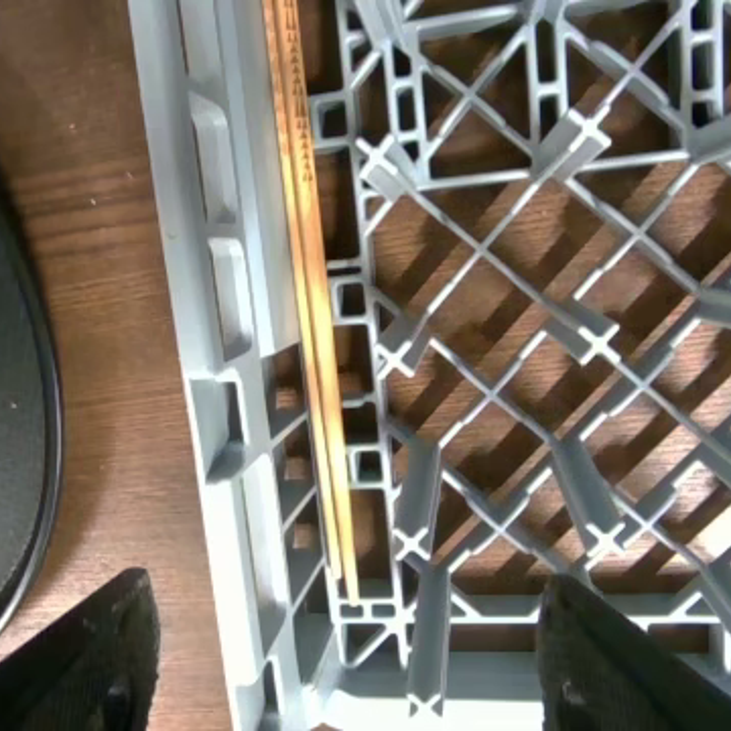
The square grey plastic rack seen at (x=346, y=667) sideways from the fingers: how far? (Unit: millimeters)
Answer: Right: 3 mm.
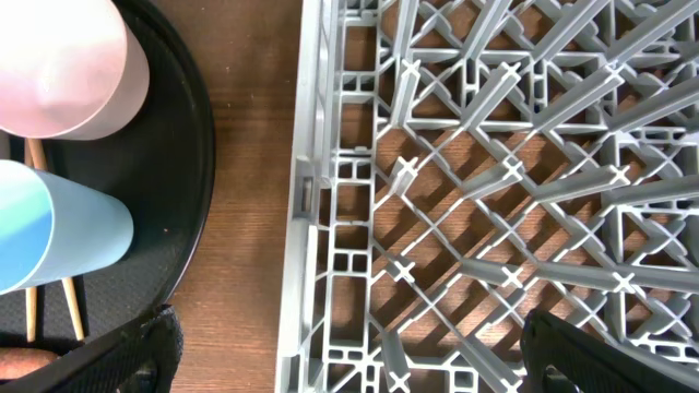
The square grey plastic rack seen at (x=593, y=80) sideways from the fingers: how far?
A. right: 136 mm
B. left: 136 mm
Answer: A
